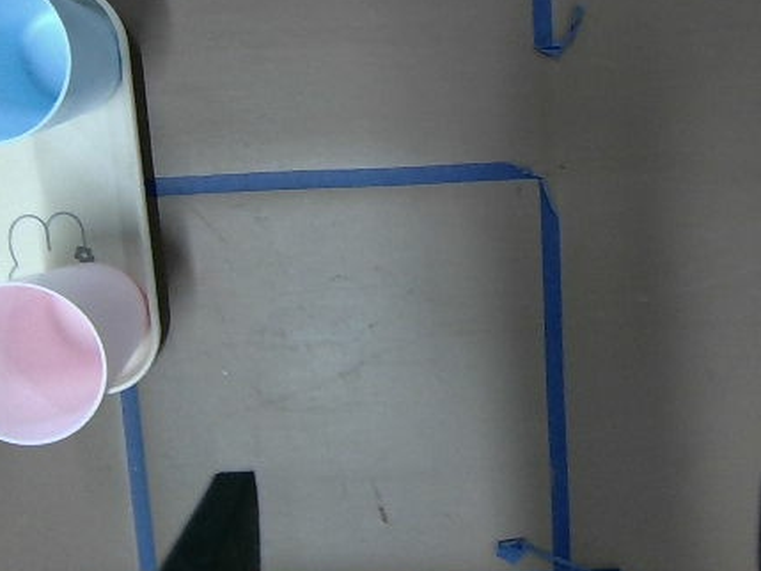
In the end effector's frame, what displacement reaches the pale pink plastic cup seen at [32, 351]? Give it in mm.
left: 234 mm, down: 57 mm, forward: 263 mm
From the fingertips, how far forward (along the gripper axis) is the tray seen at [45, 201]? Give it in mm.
about 291 mm
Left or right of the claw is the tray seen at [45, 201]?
left
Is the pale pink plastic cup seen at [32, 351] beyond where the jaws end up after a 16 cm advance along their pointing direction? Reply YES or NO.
YES
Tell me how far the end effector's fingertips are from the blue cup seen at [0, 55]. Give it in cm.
about 37.7 cm
